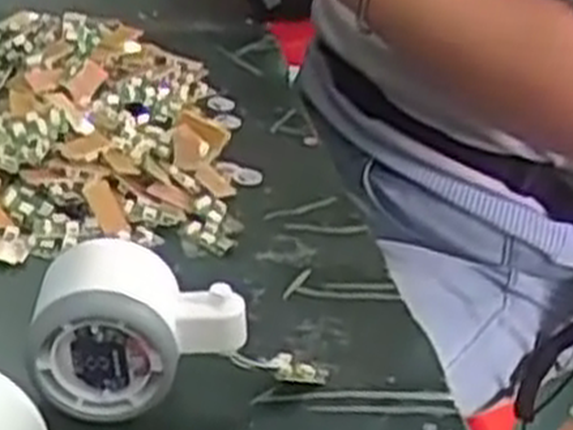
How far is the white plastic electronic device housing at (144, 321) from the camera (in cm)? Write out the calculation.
Edge pixels: (28, 330), (248, 331)
Real size ≈ 9.0 cm
Apparent size = √((248 − 28)² + (331 − 330)²) = 220 px
Focal length ≈ 1040 px
Distance from the camera = focal length × real size / apparent size = 1040 × 9.0 / 220 = 42.5 cm
